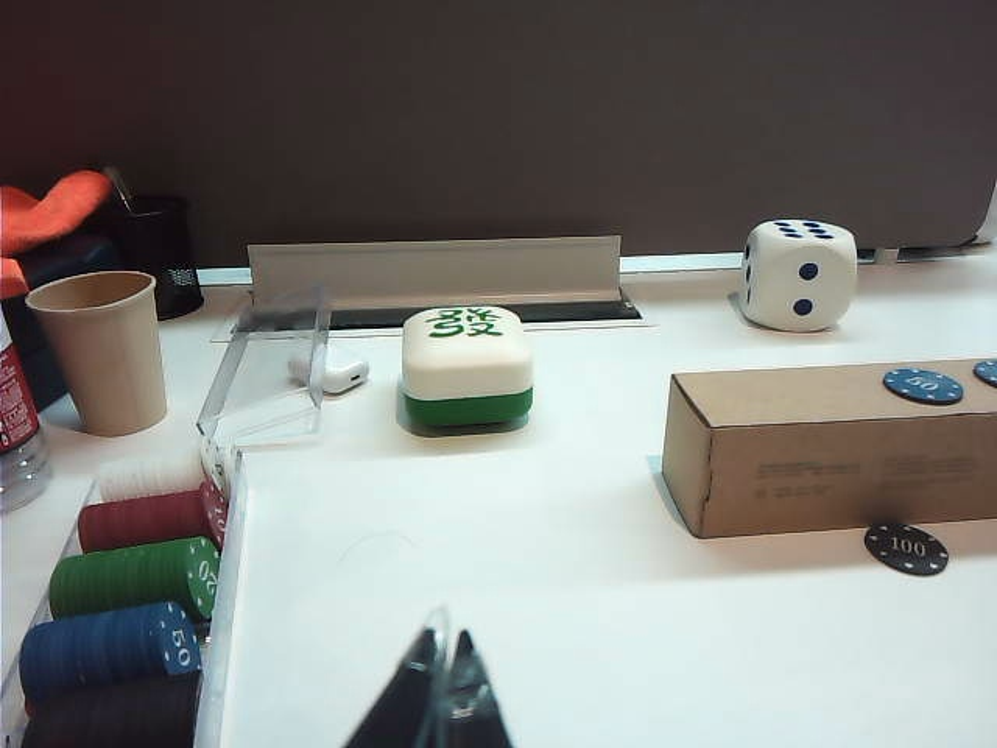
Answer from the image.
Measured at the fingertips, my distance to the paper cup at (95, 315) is 0.429 m.
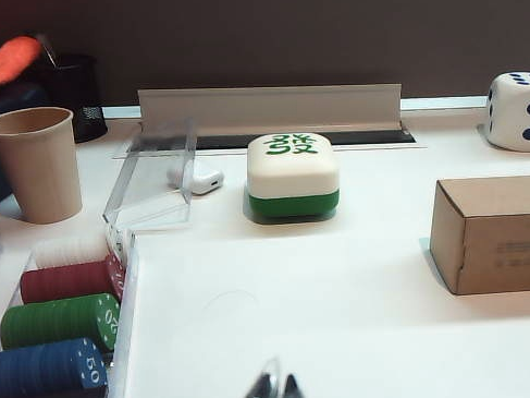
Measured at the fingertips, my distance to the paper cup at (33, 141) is 0.429 m.
